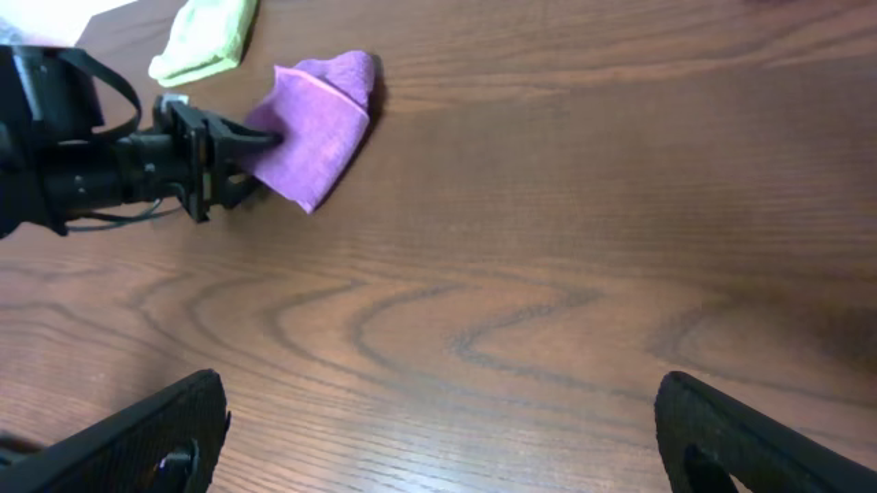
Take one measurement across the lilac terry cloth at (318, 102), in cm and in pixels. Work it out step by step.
Real size ≈ 16.2 cm
Edges: (271, 187), (347, 52)
Apparent size = √((347 − 271)² + (187 − 52)²) = 155 px
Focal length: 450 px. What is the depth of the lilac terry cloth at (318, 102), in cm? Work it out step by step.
Distance = focal length × real size / apparent size = 450 × 16.2 / 155 = 47.0 cm
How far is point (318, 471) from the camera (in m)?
0.34
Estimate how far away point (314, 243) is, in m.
0.43
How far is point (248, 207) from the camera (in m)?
0.48
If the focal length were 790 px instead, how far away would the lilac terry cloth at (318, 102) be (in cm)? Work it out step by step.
Distance = focal length × real size / apparent size = 790 × 16.2 / 155 = 82.6 cm
